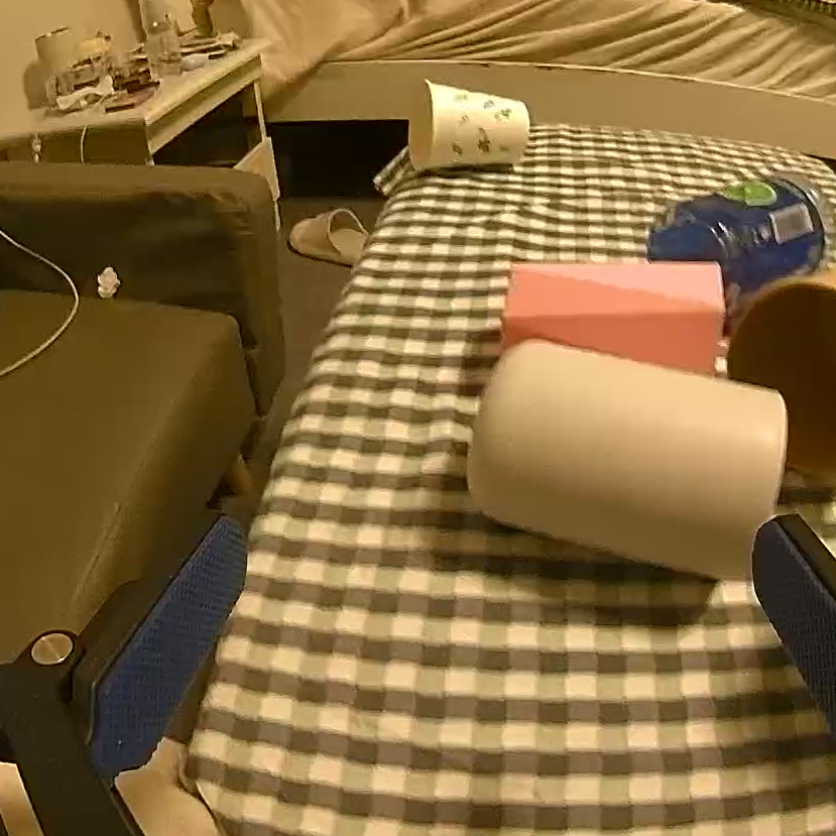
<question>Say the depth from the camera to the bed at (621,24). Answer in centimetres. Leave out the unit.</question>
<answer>113.9</answer>
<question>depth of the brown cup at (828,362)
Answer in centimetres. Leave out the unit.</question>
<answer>28.1</answer>
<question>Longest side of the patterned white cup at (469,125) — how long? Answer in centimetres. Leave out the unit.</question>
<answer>9.2</answer>
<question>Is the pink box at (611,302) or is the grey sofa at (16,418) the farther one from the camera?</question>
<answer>grey sofa</answer>
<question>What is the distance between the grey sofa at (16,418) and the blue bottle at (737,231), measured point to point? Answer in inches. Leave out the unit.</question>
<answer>26.9</answer>
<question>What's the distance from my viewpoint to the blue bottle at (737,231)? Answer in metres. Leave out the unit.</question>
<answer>0.297</answer>
